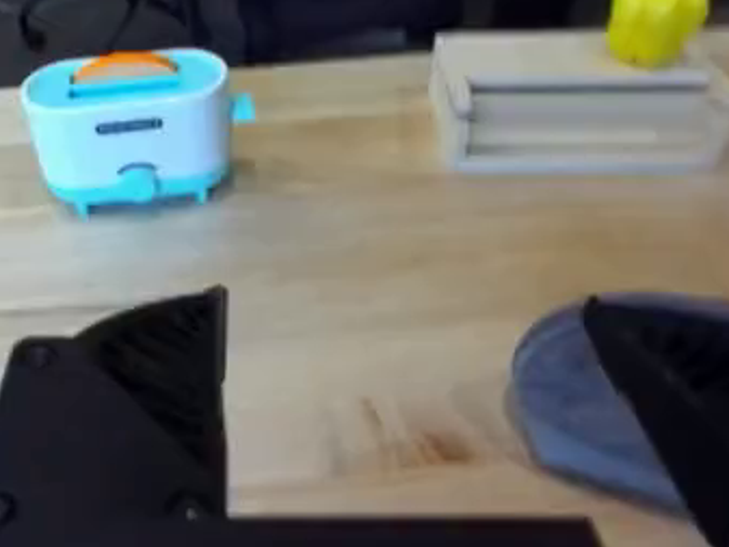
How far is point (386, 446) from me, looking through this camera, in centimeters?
About 44.9 cm
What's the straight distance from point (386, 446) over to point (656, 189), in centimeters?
About 28.7 cm
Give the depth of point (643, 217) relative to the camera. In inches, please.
About 22.7 in
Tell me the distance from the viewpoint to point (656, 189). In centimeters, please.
About 59.6 cm
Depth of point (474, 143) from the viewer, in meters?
About 0.606 m
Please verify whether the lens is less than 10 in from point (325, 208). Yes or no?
No
